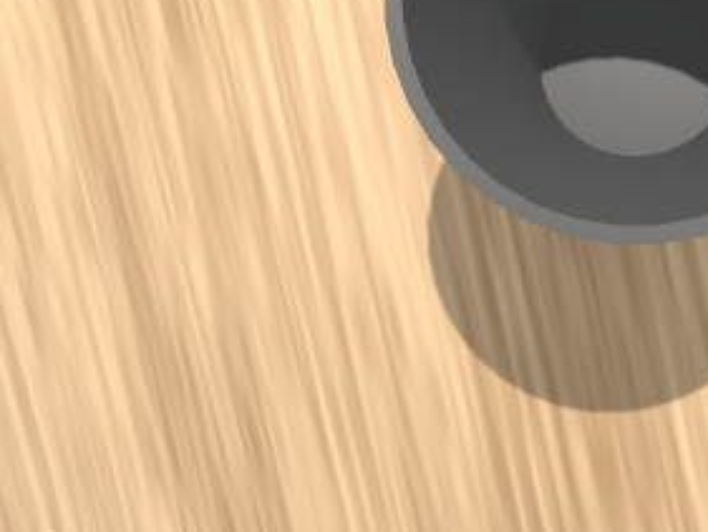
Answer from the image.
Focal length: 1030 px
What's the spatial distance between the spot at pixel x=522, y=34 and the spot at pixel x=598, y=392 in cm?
9.6 cm
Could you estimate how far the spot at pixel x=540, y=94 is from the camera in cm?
25.6 cm
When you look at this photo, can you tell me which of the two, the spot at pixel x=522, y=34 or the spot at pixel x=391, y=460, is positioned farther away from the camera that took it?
The spot at pixel x=391, y=460
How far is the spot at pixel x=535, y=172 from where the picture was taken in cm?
18.7 cm
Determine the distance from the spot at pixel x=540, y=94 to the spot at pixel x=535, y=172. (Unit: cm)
7.6 cm
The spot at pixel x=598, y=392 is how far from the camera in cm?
27.1 cm
